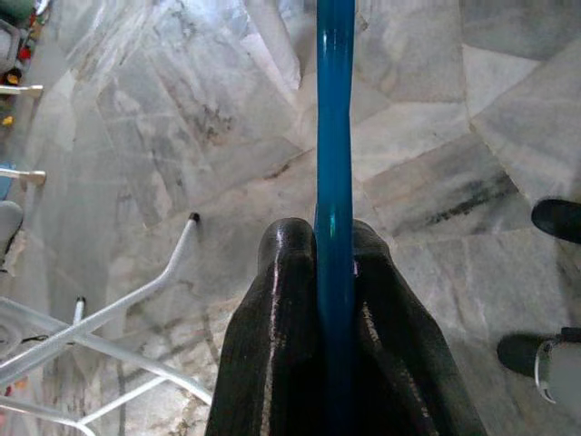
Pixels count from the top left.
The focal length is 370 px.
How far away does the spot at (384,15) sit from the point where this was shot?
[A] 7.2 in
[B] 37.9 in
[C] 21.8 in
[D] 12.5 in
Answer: B
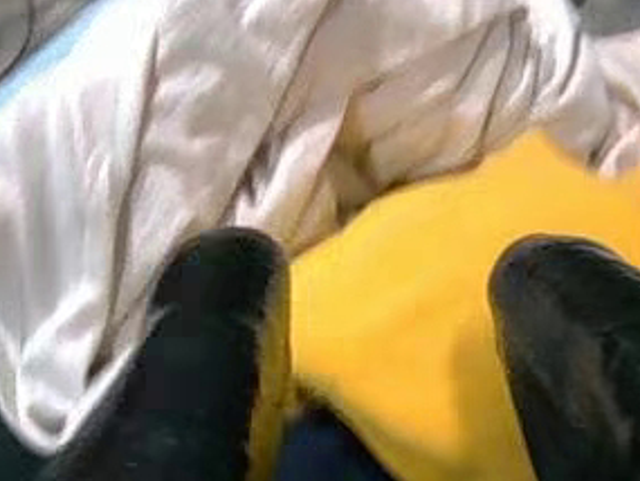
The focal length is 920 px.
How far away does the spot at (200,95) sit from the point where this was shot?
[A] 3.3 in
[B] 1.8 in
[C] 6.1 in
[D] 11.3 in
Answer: D
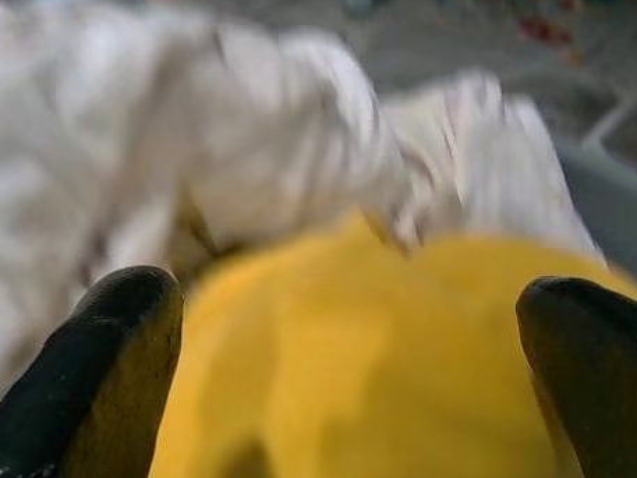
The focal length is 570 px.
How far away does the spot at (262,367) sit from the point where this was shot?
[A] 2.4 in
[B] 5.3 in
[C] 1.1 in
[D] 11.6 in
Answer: B
